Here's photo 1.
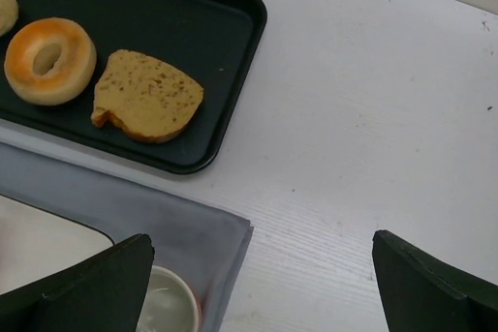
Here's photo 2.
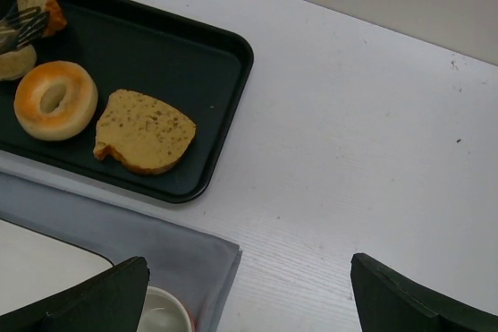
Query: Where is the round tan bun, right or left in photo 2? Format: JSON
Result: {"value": "left"}
